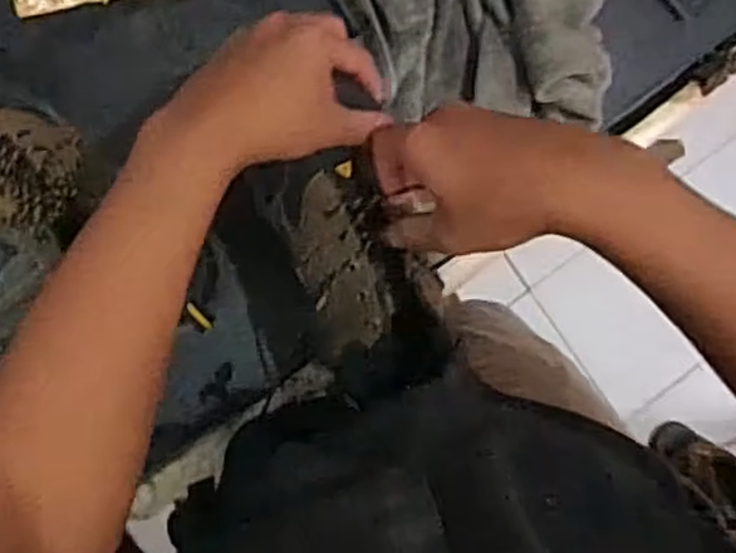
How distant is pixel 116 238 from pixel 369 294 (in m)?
0.192

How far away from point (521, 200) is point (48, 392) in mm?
259

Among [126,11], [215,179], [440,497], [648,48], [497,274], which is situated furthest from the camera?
[497,274]

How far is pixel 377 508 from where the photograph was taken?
0.393m

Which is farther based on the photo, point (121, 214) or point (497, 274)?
point (497, 274)

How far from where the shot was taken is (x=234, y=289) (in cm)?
67.7

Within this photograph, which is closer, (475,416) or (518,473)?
(518,473)

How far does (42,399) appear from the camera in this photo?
37.3 centimetres

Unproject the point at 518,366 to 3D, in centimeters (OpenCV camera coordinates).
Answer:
(12.9, 7.7, 72.0)

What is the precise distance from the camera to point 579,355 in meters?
1.437

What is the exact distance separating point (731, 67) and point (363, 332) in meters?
0.498

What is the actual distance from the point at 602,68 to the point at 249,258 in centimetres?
34.0

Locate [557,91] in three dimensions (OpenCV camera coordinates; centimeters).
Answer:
(15.0, -14.9, 64.9)

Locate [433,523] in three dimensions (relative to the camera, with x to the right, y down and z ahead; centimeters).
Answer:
(2.9, 11.0, 37.5)

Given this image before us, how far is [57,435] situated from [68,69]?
1.290 ft

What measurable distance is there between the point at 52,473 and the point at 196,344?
0.307 m

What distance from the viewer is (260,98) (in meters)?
0.464

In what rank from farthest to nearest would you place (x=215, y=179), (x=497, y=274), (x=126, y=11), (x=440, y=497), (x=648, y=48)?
(x=497, y=274)
(x=648, y=48)
(x=126, y=11)
(x=215, y=179)
(x=440, y=497)

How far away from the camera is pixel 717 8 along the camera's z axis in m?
0.747

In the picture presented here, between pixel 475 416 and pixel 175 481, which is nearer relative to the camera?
pixel 475 416

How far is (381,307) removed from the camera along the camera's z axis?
1.795ft

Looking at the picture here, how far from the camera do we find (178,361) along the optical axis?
0.664 m

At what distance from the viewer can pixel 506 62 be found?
2.150 feet
